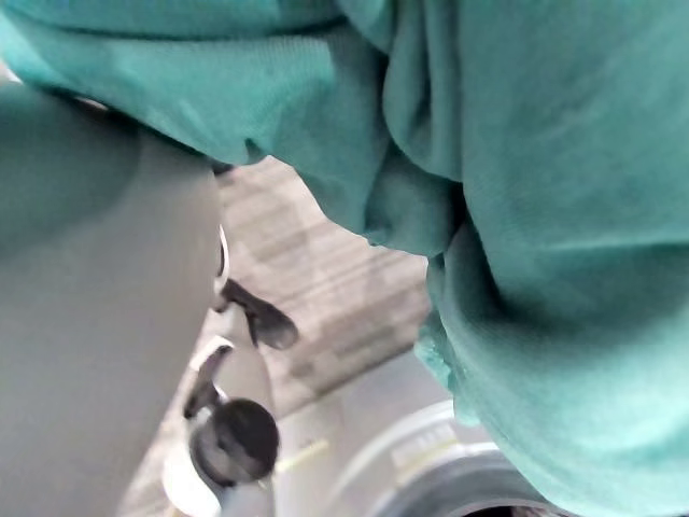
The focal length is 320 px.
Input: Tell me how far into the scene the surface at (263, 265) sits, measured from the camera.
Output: It's about 25.4 inches away.
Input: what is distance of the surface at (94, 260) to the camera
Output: Around 3.2 inches.
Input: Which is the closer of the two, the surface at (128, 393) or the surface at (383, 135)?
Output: That's the surface at (383, 135).
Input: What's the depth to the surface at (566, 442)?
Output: Roughly 2.7 inches from the viewpoint.
